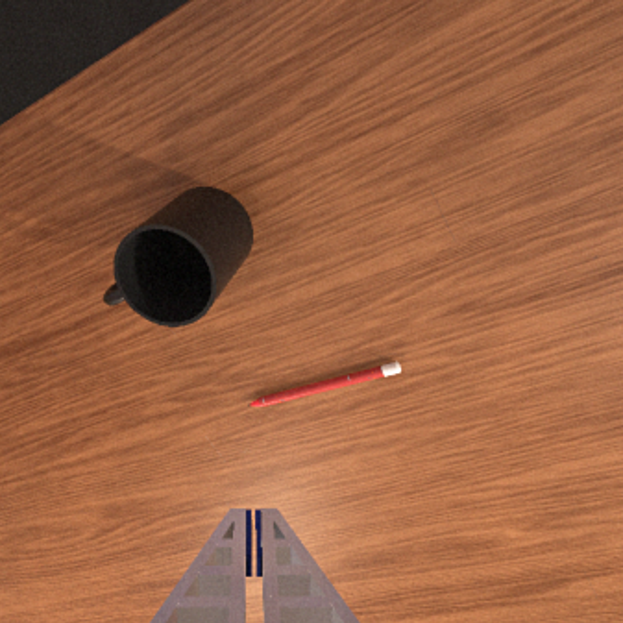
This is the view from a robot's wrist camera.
Quick sanity check: is the mug closer than 0.77 meters to the end effector tips? Answer yes or no. Answer: yes
Quick sanity check: is the pen closer than 0.27 meters to the end effector tips? Answer yes or no. Answer: no
Quick sanity check: is the spot at pixel (575, 85) closer than 0.1 meters to the end effector tips? Answer yes or no. Answer: no
Quick sanity check: is the spot at pixel (487, 259) closer than 0.8 meters to the end effector tips? Answer yes or no. Answer: yes
Quick sanity check: is the spot at pixel (451, 148) closer than 0.5 meters to the end effector tips? Answer yes or no. Answer: yes
